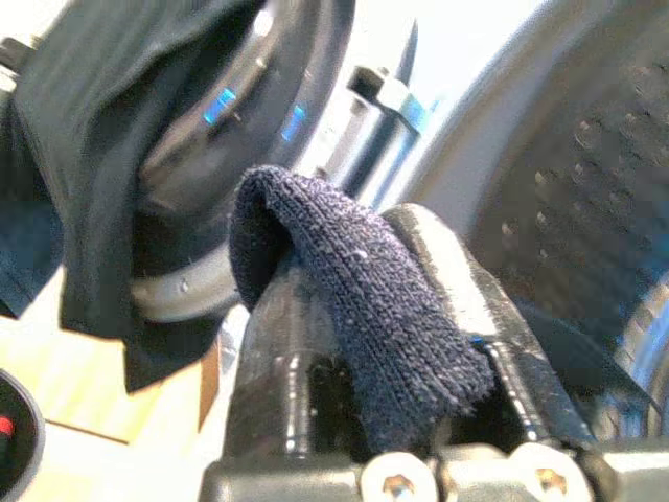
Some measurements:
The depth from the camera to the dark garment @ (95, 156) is 28 centimetres.
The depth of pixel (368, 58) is 28 centimetres.
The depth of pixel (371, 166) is 29 centimetres.
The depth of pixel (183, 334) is 35 centimetres.
